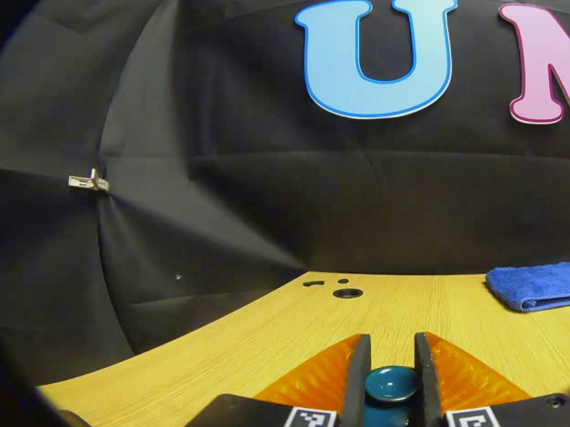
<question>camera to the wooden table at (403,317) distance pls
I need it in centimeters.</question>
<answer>37.7 cm</answer>
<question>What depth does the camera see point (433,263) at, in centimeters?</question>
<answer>55.2 cm</answer>
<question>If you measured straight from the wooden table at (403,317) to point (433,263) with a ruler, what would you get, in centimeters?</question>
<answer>23.4 cm</answer>
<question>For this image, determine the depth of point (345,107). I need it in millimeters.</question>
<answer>533 mm</answer>
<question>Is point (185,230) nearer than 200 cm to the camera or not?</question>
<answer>yes</answer>
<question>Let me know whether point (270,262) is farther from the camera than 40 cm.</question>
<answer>yes</answer>
